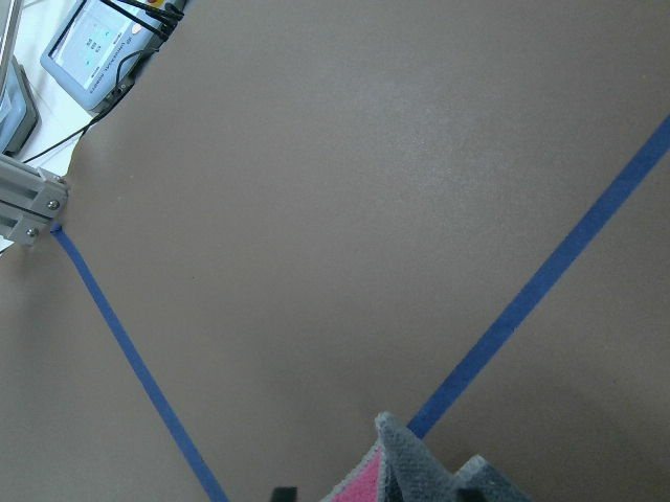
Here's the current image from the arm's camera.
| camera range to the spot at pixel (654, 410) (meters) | 0.199 |
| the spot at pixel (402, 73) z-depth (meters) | 0.311 |
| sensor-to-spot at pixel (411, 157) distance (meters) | 0.290 |
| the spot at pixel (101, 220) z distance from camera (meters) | 0.421 |
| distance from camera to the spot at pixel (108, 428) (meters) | 0.346 |
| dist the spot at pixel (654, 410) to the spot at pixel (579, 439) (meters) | 0.032 |
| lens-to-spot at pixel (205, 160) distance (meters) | 0.379 |
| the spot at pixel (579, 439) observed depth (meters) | 0.209 |
